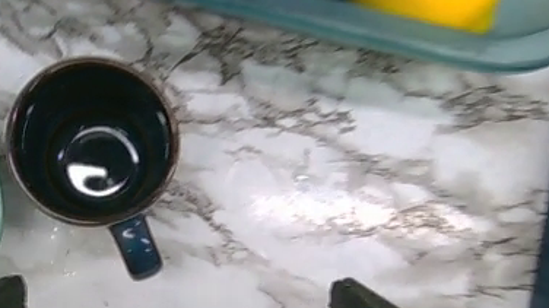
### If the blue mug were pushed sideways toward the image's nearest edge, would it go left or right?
left

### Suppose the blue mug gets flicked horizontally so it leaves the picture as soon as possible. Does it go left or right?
left

